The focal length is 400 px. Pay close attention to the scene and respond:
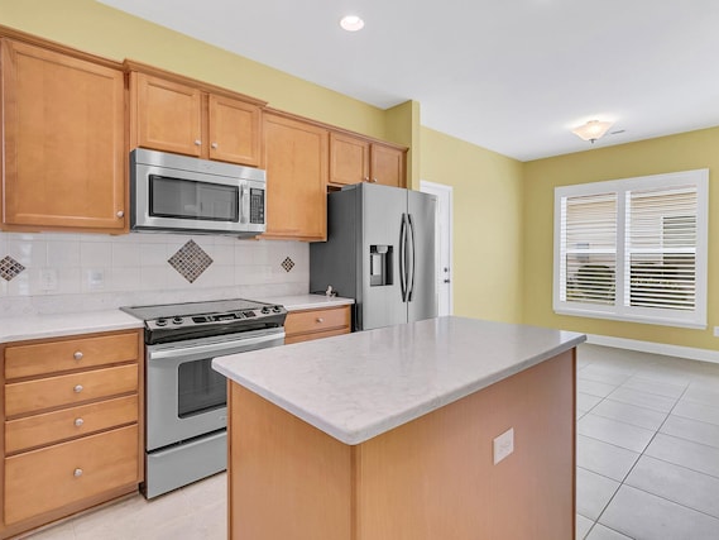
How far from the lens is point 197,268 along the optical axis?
296 cm

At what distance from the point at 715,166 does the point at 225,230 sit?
5.49m

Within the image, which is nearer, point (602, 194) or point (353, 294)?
point (353, 294)

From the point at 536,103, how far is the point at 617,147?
7.17ft

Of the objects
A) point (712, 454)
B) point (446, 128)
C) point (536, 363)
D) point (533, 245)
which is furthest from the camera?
point (533, 245)

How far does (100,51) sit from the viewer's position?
2.49m

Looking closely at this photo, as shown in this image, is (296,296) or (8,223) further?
(296,296)

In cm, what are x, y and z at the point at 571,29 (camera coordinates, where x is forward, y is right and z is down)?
(273, 148, -167)

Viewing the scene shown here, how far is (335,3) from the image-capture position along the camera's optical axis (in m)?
2.49

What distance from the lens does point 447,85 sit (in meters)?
3.60

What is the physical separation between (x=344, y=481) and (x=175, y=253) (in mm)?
2422

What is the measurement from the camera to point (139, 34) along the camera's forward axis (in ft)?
8.68

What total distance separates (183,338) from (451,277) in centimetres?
360

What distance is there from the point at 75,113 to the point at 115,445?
1.78m

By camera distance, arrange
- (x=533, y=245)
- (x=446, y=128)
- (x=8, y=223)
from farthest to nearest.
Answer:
(x=533, y=245) > (x=446, y=128) > (x=8, y=223)

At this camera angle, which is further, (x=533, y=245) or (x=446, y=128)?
(x=533, y=245)

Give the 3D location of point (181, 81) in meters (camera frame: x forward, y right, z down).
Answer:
(2.50, -1.12, -1.18)

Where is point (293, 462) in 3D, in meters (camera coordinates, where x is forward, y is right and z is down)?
(1.02, -0.17, 0.49)

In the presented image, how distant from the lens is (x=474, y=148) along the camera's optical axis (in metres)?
5.41

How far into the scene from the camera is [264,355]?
1333mm

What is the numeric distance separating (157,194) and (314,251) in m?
1.47

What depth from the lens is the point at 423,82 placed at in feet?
11.7

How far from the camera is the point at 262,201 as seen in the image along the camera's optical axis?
283cm
